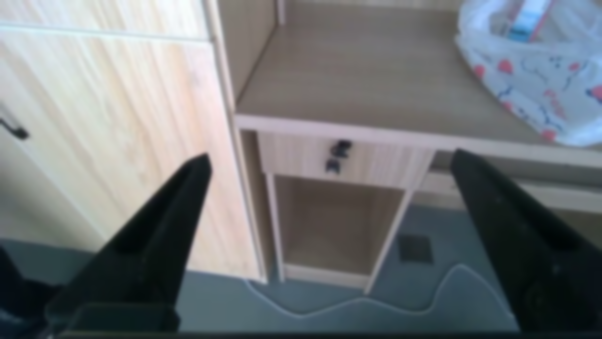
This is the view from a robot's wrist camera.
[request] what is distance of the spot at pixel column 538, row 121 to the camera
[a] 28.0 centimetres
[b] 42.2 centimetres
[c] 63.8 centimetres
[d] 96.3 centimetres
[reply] [b]
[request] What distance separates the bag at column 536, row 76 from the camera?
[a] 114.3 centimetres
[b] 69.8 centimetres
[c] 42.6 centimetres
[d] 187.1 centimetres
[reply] [c]
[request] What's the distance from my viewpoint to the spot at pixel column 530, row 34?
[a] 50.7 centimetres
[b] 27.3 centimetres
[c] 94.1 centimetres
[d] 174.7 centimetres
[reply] [a]
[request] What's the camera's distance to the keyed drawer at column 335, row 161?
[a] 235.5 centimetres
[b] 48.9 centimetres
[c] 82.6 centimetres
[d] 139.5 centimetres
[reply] [b]
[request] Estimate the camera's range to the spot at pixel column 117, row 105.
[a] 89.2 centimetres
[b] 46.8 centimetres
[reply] [b]
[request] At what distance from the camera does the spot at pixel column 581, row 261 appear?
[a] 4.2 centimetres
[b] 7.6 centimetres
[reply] [b]
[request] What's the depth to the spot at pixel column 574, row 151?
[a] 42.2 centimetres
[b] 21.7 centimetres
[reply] [a]
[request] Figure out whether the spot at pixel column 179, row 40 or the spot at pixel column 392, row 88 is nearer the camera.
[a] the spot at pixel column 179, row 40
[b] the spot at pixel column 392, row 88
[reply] [a]
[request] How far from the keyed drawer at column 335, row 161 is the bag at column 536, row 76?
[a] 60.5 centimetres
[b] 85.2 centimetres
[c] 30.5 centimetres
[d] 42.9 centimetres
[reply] [c]
